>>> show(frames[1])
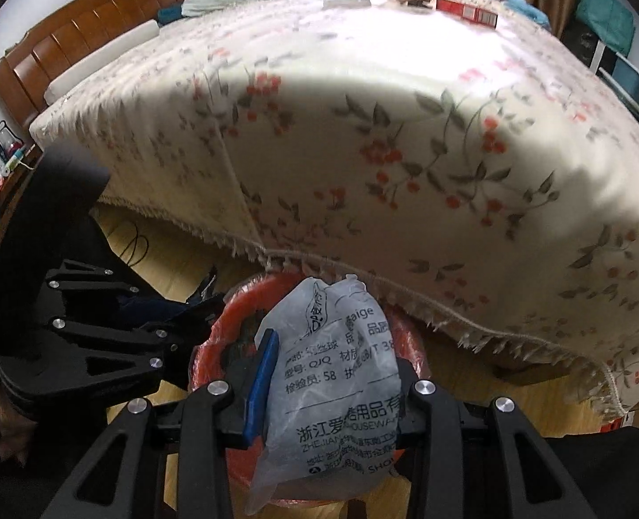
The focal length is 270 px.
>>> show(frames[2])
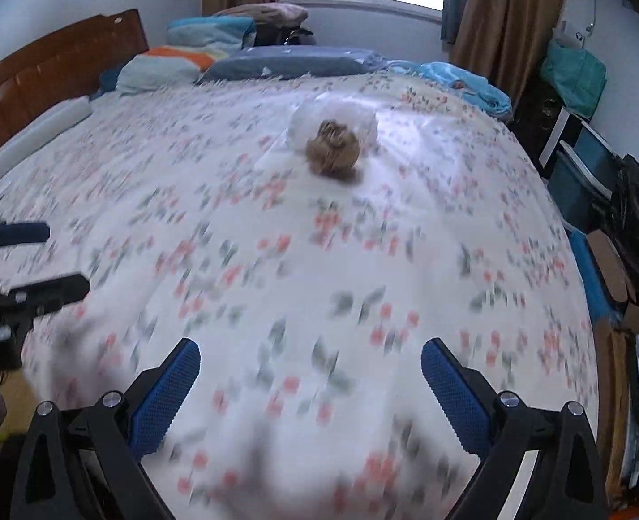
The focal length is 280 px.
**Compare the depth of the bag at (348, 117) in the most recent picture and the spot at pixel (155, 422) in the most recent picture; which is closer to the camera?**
the spot at pixel (155, 422) in the most recent picture

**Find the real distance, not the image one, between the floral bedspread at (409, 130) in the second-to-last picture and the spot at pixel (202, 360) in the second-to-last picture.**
about 13.9 in

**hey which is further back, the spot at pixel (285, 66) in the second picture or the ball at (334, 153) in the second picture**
the spot at pixel (285, 66) in the second picture

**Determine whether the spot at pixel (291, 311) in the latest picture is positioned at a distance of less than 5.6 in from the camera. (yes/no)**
no

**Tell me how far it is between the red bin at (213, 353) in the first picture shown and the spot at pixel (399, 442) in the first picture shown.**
about 13.4 in

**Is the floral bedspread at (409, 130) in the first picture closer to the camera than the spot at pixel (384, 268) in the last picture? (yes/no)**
yes

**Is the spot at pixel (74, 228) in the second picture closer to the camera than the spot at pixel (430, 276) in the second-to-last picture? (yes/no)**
no

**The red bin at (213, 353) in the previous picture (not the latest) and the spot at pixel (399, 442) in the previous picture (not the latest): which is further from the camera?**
the red bin at (213, 353) in the previous picture (not the latest)

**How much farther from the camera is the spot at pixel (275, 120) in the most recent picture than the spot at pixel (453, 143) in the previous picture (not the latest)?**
15.2 in

